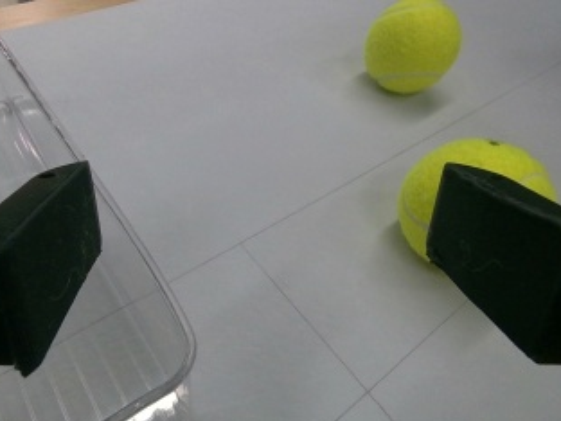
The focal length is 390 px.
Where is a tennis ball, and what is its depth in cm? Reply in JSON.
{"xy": [412, 49], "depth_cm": 27.0}
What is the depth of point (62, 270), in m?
0.080
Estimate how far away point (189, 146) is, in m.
0.254
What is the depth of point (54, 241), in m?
0.077
